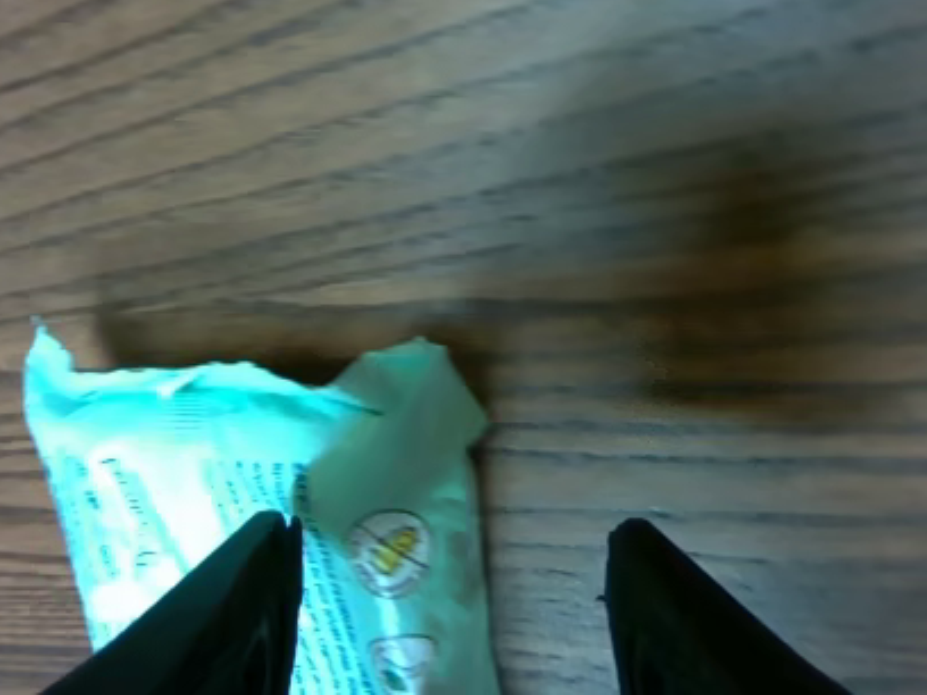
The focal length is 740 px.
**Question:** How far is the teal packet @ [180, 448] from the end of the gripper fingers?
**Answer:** 48 mm

